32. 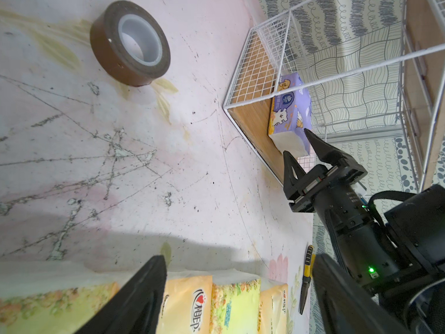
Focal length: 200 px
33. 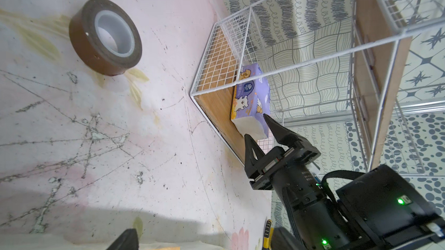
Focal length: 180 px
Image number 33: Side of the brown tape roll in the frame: left.
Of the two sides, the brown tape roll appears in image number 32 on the left.
